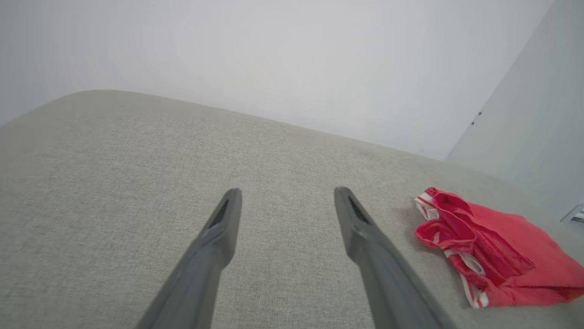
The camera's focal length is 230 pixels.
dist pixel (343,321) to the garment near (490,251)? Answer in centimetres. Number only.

17.0

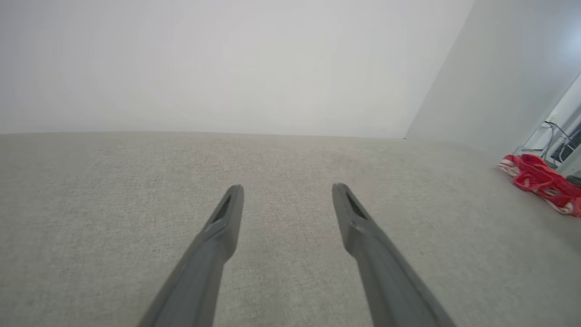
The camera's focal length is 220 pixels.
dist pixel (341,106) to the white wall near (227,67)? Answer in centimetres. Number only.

31.3

